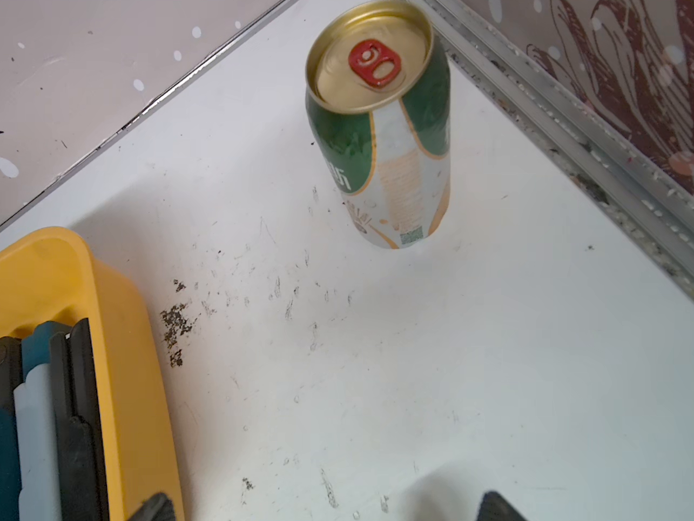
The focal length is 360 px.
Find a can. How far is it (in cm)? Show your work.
Location: (377, 61)
Endpoints: (310, 124), (449, 124)
Size in the image = 449 − 310 = 139 px
Actual size ≈ 6.1 cm
Distance from the camera = focal length × actual size / size in the image = 360 × 6.1 / 139 = 15.8 cm
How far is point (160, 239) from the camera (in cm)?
31.6
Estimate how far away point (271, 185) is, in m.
0.296
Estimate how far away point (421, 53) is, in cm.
14.5
